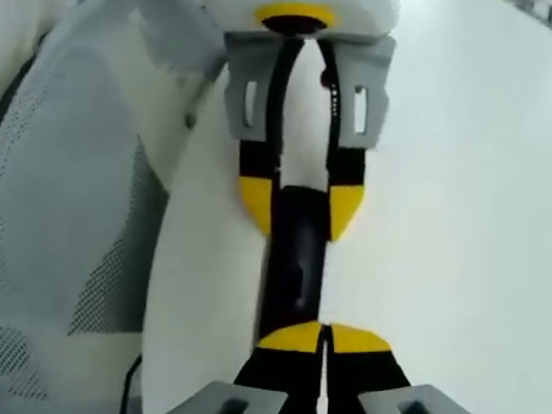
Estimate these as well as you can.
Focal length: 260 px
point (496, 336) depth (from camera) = 144 mm
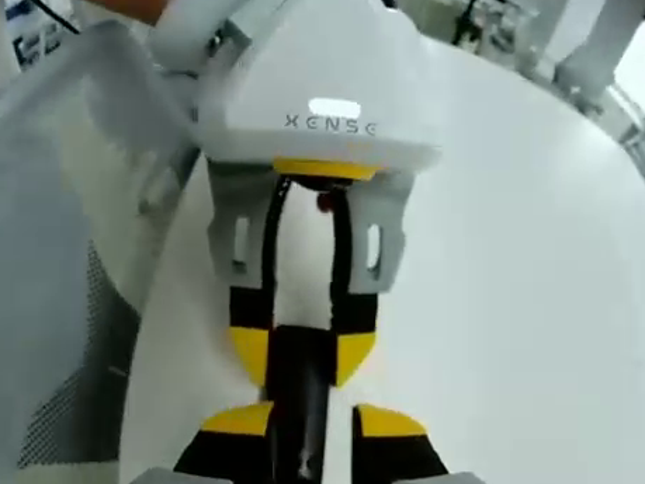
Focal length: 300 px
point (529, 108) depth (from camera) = 452 mm
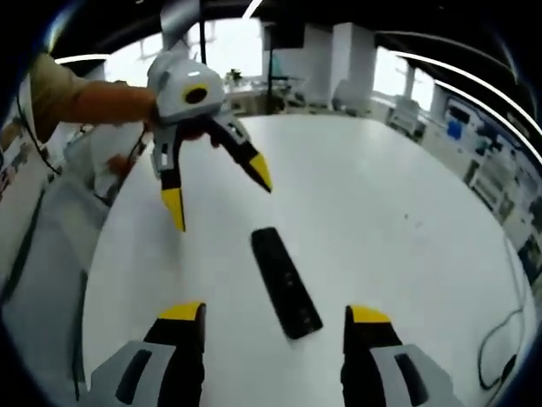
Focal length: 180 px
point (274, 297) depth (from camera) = 191 mm
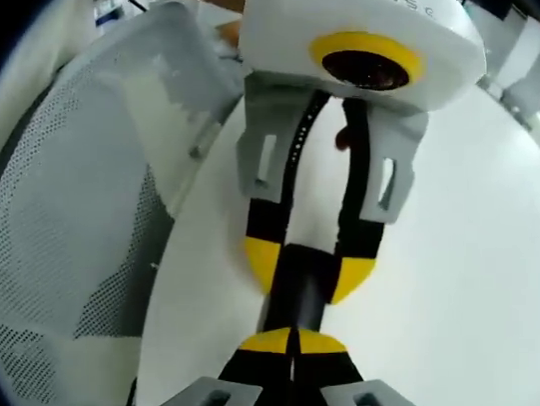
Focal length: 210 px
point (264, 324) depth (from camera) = 135 mm
